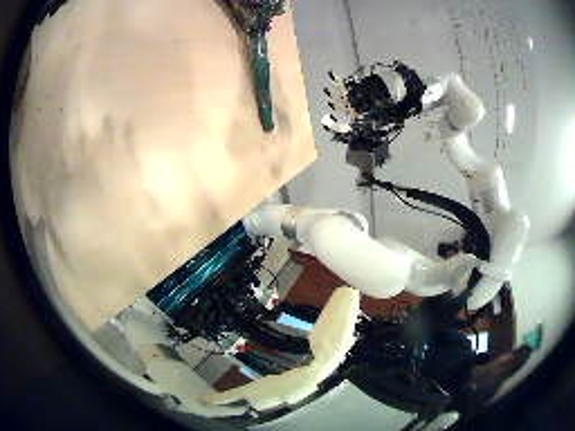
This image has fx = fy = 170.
The front-to-back separation from pixel (349, 259) back to pixel (358, 34) is 18 centimeters.
The picture puts pixel (214, 16) at a depth of 20 centimeters.
The picture puts pixel (317, 230) at a depth of 31 centimeters.
The distance between the camera and pixel (225, 52) comes out to 27 centimeters.
